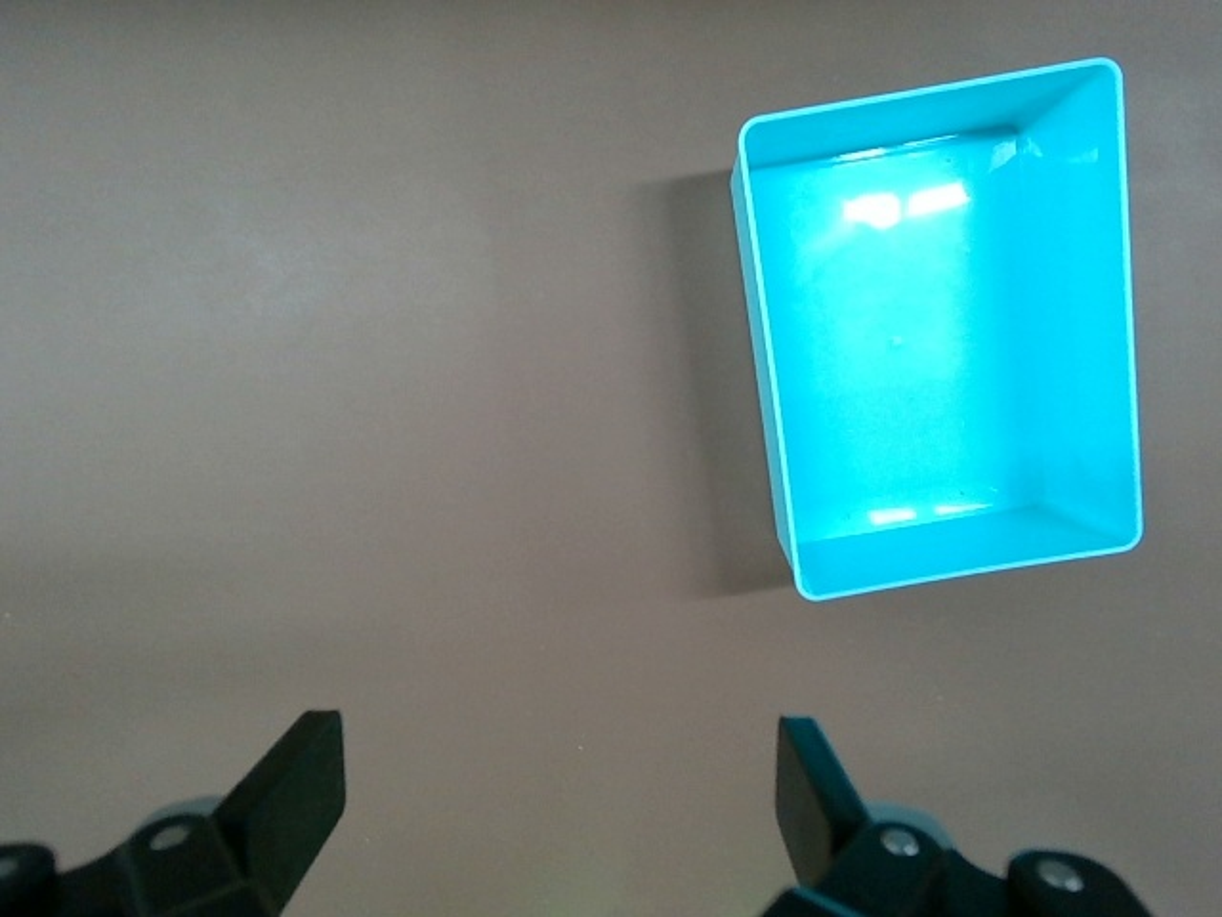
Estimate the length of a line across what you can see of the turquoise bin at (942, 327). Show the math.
Real span ≈ 32.6 cm
Edge pixels: (921, 90), (984, 571)
Apparent span = √((984 − 921)² + (571 − 90)²) = 485 px
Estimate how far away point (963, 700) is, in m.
0.635
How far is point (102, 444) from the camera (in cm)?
59.9
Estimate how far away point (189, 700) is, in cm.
63.3
